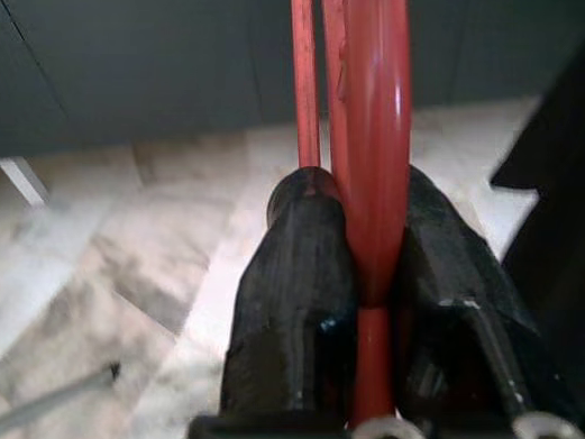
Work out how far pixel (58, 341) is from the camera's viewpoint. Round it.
93 centimetres
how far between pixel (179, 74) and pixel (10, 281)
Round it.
63 centimetres
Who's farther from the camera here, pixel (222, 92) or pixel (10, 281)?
pixel (10, 281)
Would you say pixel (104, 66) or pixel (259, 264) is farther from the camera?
pixel (104, 66)
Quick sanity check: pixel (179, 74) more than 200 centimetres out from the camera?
no
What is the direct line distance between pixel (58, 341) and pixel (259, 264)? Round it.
102 centimetres
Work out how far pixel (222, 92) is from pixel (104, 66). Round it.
22 centimetres
